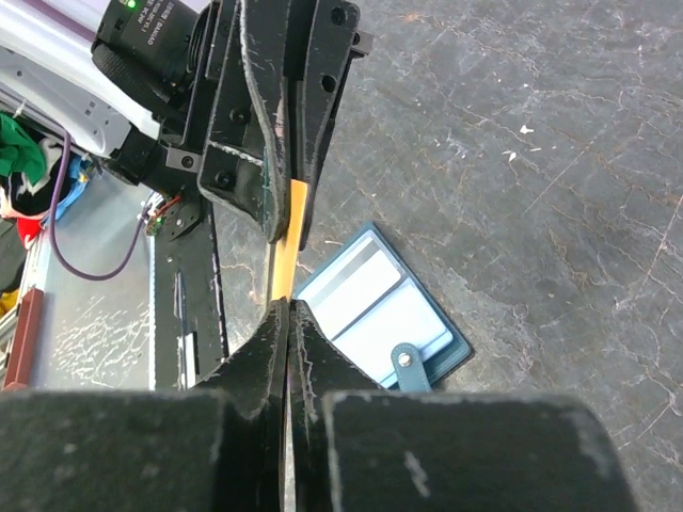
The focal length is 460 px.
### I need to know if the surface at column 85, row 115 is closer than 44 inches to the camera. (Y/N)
Y.

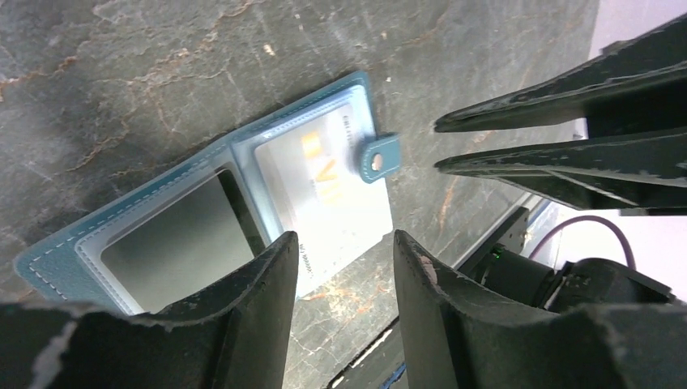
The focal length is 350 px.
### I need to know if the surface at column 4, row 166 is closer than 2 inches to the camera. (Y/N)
N.

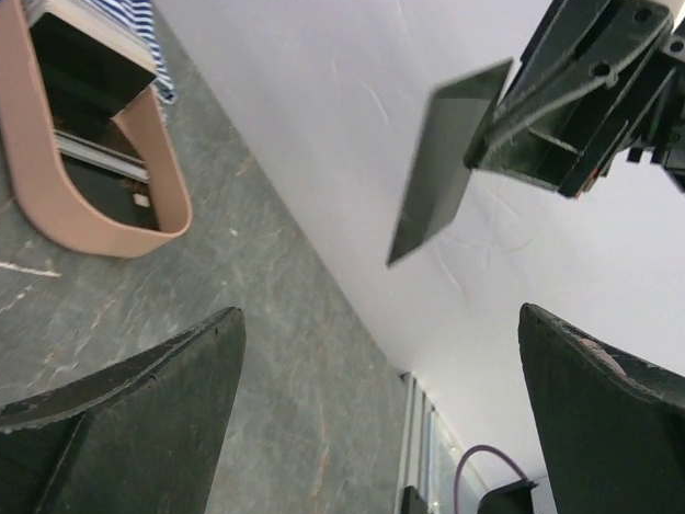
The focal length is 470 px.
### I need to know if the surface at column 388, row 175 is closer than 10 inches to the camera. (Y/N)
N.

